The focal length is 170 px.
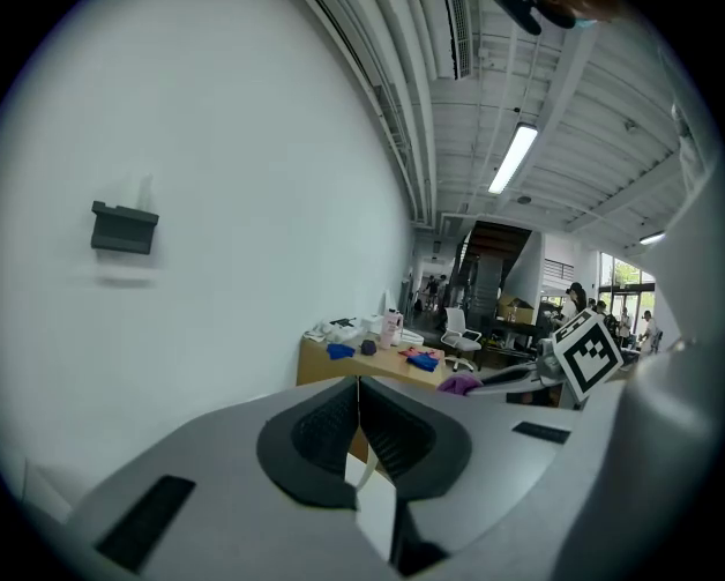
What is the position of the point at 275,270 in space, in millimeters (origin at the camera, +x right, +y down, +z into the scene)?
(-360, -82, 674)

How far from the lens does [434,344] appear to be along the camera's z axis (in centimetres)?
254.7

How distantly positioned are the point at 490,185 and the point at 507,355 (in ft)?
7.96

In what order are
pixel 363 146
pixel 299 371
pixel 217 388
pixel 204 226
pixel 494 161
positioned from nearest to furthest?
pixel 204 226
pixel 217 388
pixel 299 371
pixel 363 146
pixel 494 161

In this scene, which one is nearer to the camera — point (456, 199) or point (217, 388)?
point (217, 388)

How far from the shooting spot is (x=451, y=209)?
110.26 inches

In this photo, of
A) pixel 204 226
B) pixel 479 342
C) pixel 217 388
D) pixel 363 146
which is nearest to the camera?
pixel 204 226

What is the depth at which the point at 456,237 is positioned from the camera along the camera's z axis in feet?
12.38

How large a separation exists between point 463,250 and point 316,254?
12.639ft

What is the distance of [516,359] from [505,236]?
2.35 meters

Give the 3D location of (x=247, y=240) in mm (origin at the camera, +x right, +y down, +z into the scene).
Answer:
(-396, -174, 527)

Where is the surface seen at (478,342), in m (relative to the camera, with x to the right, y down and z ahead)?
(1.820, 0.807, 2.393)

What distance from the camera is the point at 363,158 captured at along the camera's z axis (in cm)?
113.4

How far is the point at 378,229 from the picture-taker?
1.66 meters

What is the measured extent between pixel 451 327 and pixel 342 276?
74.39 inches

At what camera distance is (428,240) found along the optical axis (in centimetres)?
398.1

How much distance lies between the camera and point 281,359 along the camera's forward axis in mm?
778

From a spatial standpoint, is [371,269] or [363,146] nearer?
[363,146]

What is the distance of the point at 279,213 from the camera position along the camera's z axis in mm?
627

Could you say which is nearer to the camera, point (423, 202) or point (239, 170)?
point (239, 170)

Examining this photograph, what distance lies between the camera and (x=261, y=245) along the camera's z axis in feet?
1.92

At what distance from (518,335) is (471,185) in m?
2.43

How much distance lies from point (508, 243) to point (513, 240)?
109 millimetres
